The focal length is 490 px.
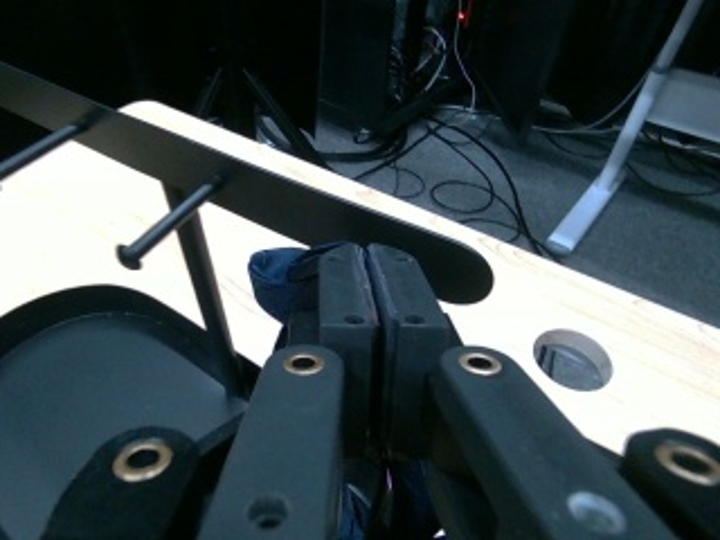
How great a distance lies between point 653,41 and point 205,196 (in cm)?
180.9

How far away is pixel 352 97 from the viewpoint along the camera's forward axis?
1509 mm

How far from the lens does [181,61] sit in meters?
1.282

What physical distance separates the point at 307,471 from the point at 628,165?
6.233ft

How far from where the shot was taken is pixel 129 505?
4.9cm

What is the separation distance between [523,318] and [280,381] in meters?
0.320

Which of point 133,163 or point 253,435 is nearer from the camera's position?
point 253,435

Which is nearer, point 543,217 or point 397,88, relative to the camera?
point 543,217

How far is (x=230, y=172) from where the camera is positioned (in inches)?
6.00

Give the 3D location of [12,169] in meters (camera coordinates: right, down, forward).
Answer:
(-0.118, -0.034, 0.156)

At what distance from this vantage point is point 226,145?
1.680 feet

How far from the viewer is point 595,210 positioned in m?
1.448

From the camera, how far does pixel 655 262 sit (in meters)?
1.363

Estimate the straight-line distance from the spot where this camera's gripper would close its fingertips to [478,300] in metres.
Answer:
0.040

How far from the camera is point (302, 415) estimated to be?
60 mm

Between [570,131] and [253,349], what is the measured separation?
1.727 m

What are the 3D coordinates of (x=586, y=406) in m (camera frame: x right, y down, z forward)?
(0.139, 0.084, 0.311)

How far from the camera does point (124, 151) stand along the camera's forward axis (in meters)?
0.174

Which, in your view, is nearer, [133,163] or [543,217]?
[133,163]

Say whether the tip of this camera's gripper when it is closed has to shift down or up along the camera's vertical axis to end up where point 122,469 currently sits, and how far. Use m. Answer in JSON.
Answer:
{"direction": "down", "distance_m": 0.016}

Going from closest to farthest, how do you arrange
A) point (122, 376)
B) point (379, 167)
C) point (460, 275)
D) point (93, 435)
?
1. point (460, 275)
2. point (93, 435)
3. point (122, 376)
4. point (379, 167)

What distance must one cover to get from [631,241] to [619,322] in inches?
47.41

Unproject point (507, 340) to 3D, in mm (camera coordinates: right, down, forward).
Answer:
(100, 49, 345)

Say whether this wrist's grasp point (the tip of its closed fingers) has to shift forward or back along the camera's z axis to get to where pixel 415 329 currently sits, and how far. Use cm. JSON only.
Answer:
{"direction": "back", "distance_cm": 3.4}

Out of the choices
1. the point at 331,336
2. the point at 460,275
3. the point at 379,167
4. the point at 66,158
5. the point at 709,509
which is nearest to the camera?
the point at 709,509

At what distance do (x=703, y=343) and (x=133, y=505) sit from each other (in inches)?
15.67

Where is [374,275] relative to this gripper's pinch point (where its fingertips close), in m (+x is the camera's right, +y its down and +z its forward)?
(0.003, -0.005, -0.015)
